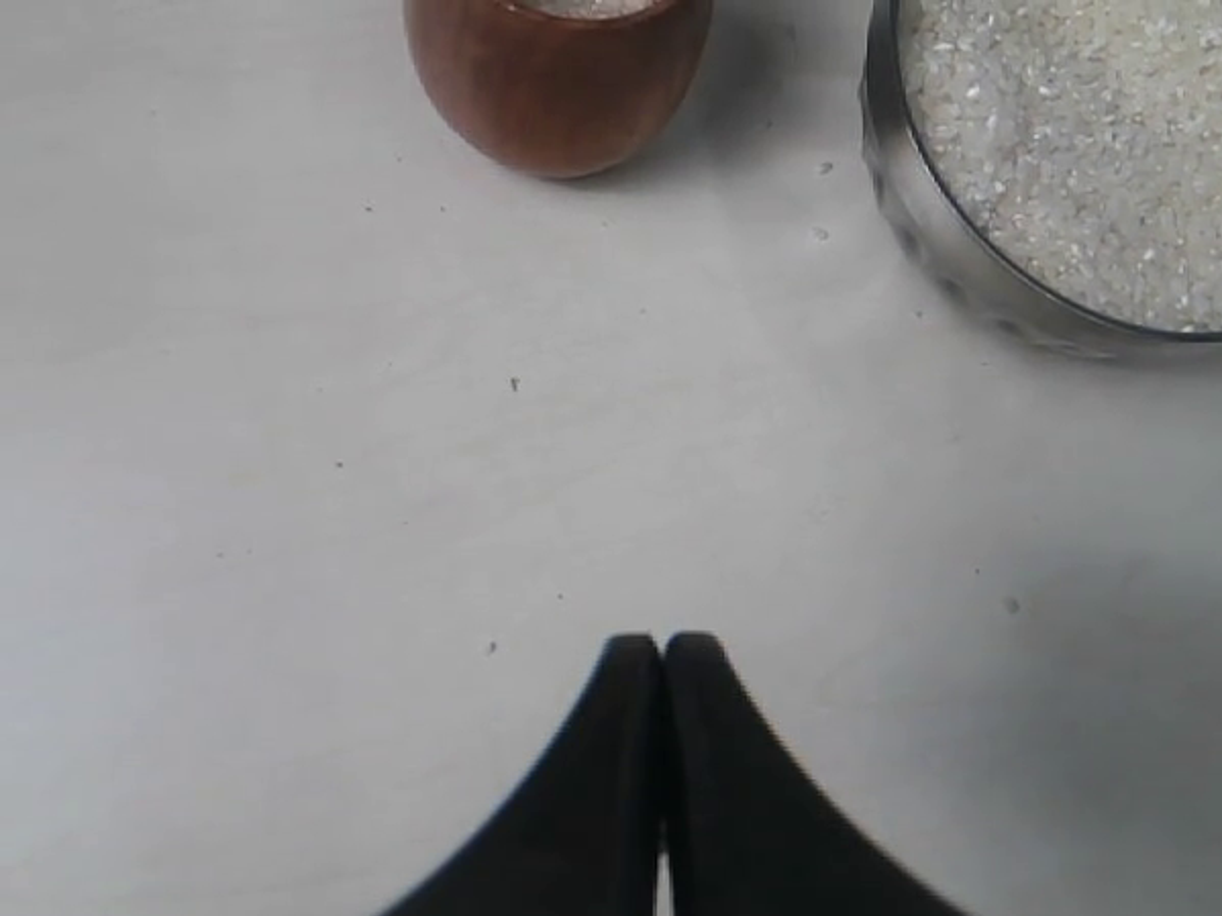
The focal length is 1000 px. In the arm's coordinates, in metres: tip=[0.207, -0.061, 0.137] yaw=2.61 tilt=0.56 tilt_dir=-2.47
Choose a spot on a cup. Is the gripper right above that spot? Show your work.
Cup: pixel (555, 78)
Where the gripper would land: (534, 654)
Offset right in the picture ≈ -0.003 m
Offset up in the picture ≈ 0.128 m
Picture right, in the arm's axes = (cos(yaw), sin(yaw)) = (cos(2.61), sin(2.61)) = (-0.862, 0.507)
Picture up, in the arm's axes = (-sin(yaw), cos(yaw)) = (-0.507, -0.862)
Move = offset right · picture right + offset up · picture up = -0.003 · (-0.862, 0.507) + 0.128 · (-0.507, -0.862) = (-0.062, -0.112) m
New position = tip + move = (0.207, -0.061) + (-0.062, -0.112) = (0.145, -0.173) m
Distance to move = √((-0.062)² + (-0.112)²) = 0.128 m
Lined up (within 0.02 m)? 0.128 ≥ 0.02, so no
